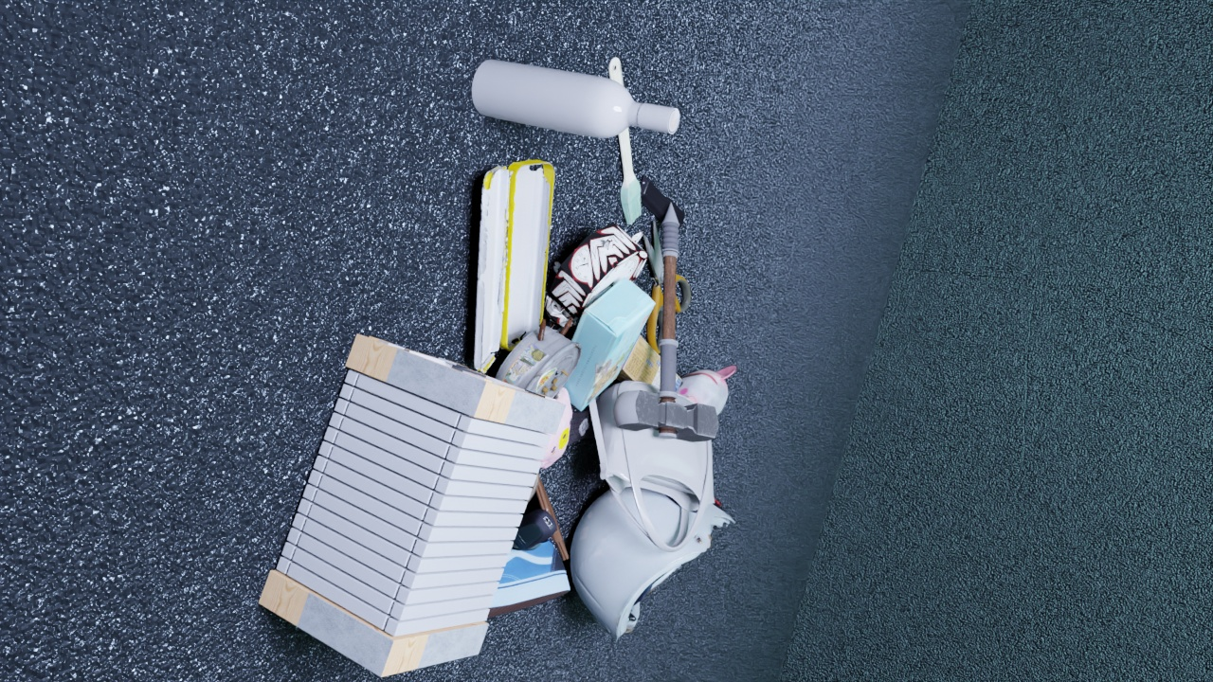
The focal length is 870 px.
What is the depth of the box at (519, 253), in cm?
89.8
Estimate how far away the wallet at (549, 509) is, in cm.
108.8
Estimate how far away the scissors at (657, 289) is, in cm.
125.4
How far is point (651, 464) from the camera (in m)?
1.08
